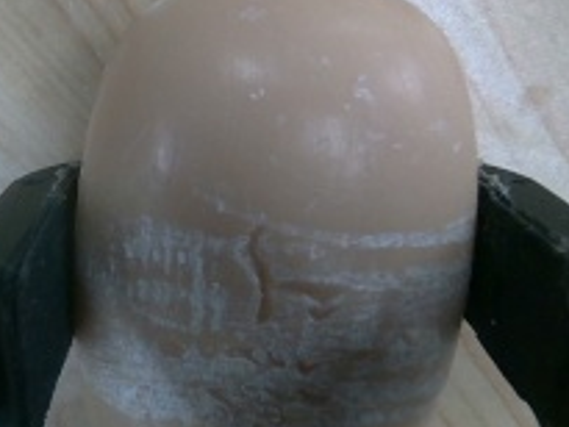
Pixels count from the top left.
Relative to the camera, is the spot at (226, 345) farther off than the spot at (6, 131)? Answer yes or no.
No
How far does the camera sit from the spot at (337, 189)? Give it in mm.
68mm
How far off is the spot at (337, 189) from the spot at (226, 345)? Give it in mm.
23mm
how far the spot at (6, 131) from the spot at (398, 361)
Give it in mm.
69mm
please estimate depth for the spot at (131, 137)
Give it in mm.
69mm
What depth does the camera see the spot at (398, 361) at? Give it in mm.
76mm
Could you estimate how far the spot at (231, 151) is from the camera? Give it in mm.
66mm
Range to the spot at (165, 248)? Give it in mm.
69mm
